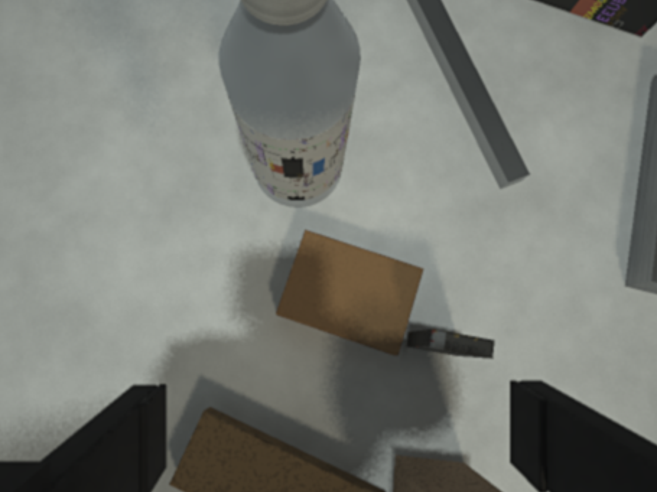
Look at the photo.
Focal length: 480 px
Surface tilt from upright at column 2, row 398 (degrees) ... 90
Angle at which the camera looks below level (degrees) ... 78
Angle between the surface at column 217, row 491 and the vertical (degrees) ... 90
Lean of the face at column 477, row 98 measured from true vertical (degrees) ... 89
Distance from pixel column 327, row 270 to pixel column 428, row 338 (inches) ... 3
